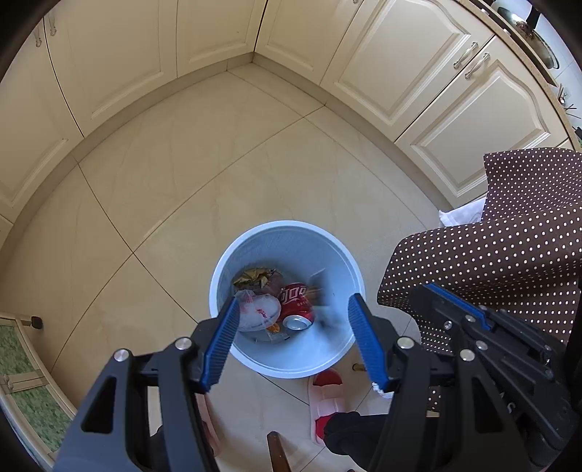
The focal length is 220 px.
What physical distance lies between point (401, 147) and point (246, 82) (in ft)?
2.41

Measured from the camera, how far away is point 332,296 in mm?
436

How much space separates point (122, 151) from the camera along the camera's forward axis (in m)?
0.55

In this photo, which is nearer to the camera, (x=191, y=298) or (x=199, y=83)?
(x=191, y=298)

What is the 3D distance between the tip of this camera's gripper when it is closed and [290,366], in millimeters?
241

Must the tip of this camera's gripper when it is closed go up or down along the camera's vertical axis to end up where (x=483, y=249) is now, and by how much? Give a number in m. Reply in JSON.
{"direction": "up", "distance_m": 0.025}

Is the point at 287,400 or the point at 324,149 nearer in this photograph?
the point at 287,400

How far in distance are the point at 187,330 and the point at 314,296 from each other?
1.058 ft

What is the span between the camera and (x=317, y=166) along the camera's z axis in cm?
74.2

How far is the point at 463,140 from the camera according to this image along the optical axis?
0.57 m

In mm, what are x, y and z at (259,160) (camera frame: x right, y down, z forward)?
(-108, -266, 684)

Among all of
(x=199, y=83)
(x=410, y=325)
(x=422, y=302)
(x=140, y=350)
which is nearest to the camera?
(x=422, y=302)

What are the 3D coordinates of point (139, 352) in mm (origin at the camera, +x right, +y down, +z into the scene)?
(-389, 279, 417)

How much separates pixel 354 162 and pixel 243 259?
0.62 meters

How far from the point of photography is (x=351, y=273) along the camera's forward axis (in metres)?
0.37

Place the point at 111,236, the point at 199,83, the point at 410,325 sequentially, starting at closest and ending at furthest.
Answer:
the point at 111,236, the point at 410,325, the point at 199,83

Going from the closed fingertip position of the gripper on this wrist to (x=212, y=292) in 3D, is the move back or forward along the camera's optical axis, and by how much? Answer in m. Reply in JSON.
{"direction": "forward", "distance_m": 0.158}

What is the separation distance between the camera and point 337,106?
2.756 feet

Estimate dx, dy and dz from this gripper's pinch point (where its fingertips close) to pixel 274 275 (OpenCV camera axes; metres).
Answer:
(-0.041, 0.039, 0.361)

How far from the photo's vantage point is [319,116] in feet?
2.75

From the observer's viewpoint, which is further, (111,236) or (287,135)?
(287,135)

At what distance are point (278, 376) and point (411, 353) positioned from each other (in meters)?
0.26

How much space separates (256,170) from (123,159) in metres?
0.47

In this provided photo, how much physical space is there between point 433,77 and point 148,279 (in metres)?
1.06

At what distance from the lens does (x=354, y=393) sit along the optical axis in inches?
21.13

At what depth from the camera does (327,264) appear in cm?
41.5

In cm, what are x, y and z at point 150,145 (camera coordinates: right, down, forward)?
(-47.9, -32.6, 58.9)
